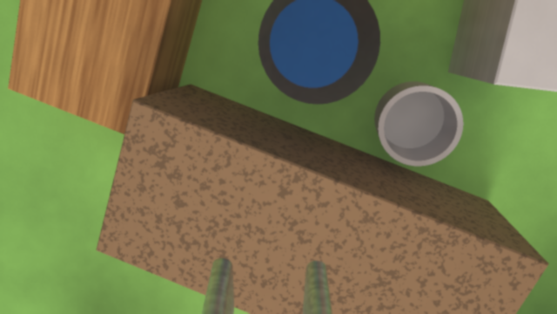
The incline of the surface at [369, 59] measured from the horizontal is 60 degrees.
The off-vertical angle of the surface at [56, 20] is 90 degrees.
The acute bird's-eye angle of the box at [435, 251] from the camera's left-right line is 20 degrees.
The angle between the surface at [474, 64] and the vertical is 0 degrees.
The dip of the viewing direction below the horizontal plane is 72 degrees.
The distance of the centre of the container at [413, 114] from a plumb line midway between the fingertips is 0.070 metres.
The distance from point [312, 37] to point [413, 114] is 0.126 metres.
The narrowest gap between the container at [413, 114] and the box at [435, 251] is 0.008 metres.
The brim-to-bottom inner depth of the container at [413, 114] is 0.027 metres.
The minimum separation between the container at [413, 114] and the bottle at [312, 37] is 0.021 metres.
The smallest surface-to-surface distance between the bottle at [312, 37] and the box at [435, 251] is 0.027 metres.
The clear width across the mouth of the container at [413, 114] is 0.038 metres.
